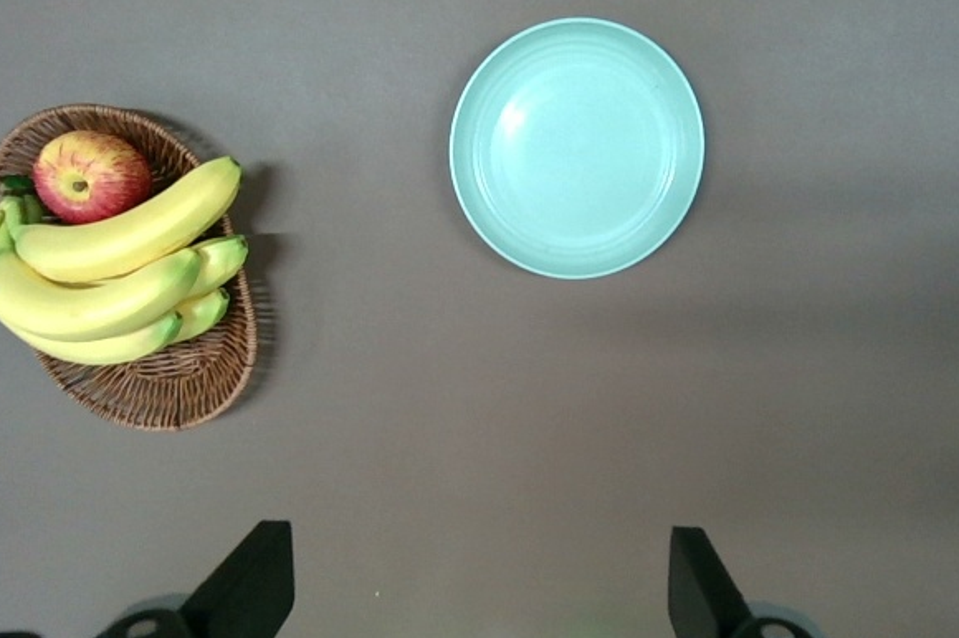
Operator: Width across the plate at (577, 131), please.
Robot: about 198 millimetres
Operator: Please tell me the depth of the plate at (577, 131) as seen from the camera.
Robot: about 515 millimetres
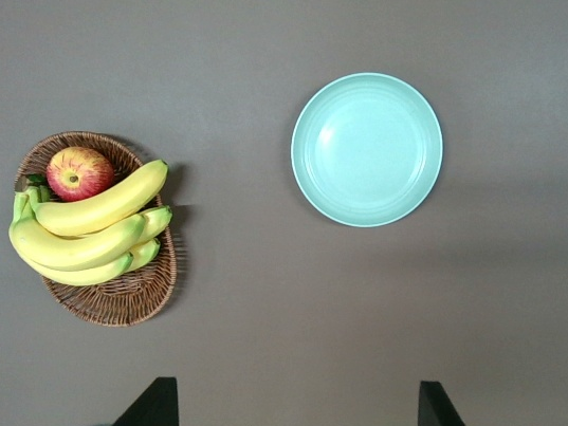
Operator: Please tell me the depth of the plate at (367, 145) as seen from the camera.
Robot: about 556 millimetres
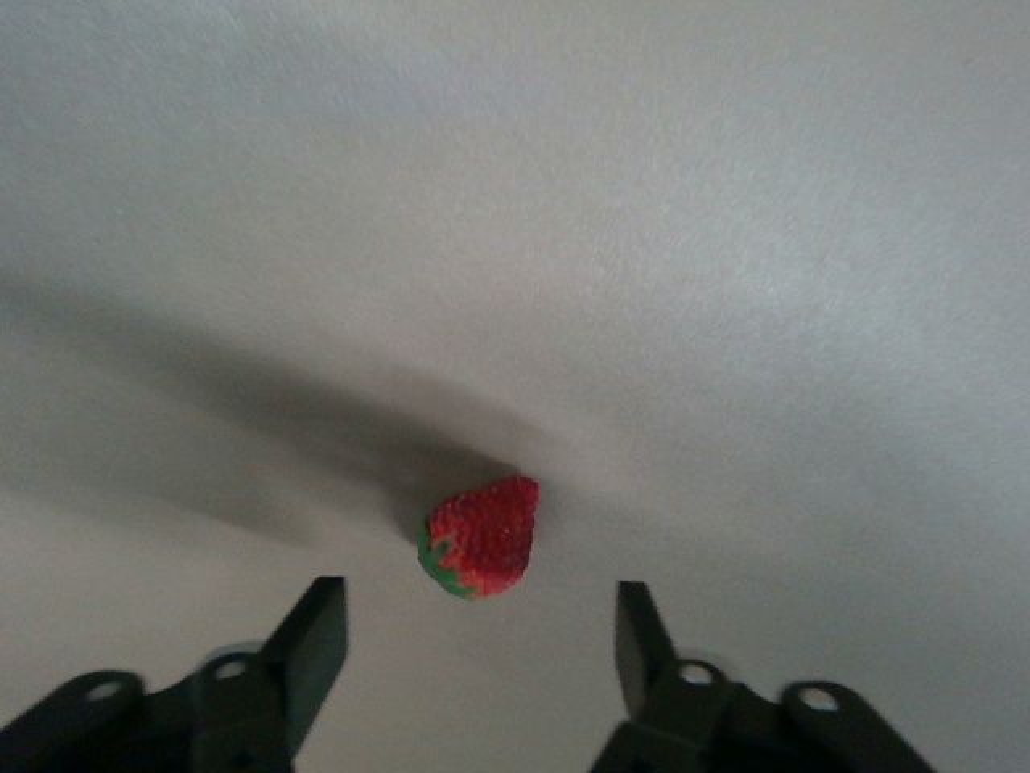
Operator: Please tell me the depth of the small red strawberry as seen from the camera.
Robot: about 174 millimetres
